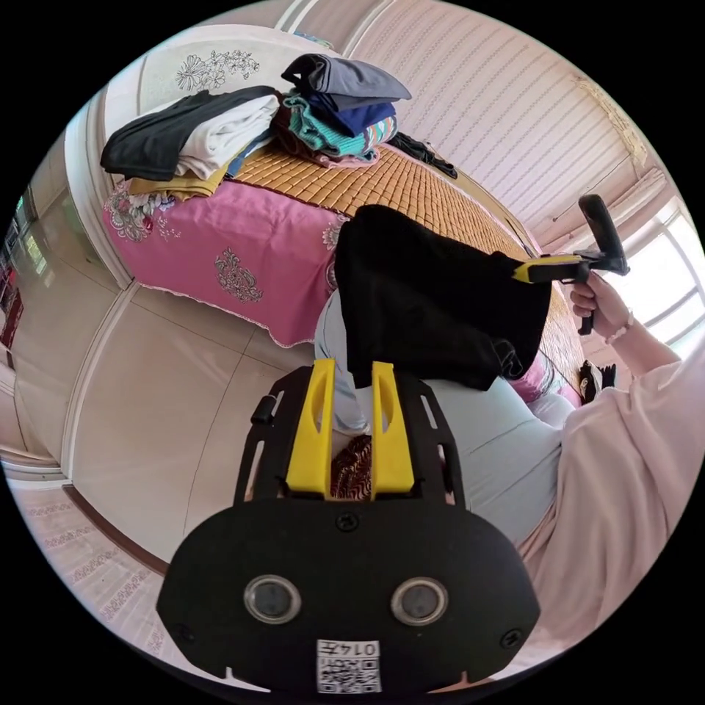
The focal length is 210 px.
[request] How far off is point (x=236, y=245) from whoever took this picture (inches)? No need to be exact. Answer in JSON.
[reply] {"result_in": 12}
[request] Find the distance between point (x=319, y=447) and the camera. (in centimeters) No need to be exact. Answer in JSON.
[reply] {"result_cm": 7}
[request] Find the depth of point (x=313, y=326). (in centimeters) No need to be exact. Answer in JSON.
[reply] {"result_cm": 46}
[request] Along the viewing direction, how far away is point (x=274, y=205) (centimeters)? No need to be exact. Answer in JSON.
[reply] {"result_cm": 28}
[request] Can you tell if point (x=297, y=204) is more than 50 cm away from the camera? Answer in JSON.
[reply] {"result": false}
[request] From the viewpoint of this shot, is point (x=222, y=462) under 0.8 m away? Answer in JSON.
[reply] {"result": true}
